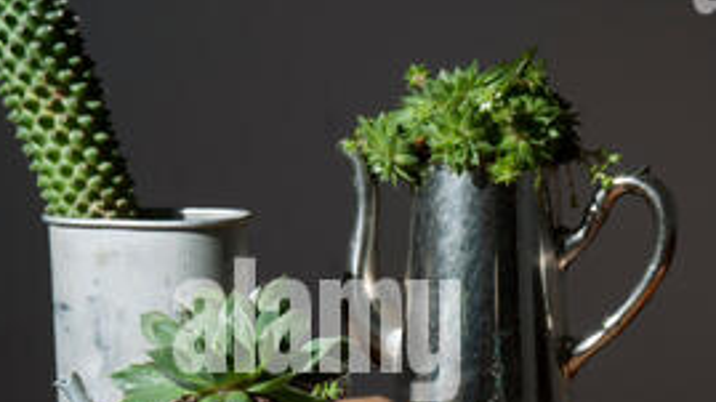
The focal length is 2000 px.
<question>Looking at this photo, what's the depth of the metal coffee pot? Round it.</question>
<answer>120 cm</answer>
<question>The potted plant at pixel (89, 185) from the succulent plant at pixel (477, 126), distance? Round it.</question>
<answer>24 cm</answer>
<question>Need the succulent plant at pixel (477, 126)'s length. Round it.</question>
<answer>16 cm</answer>
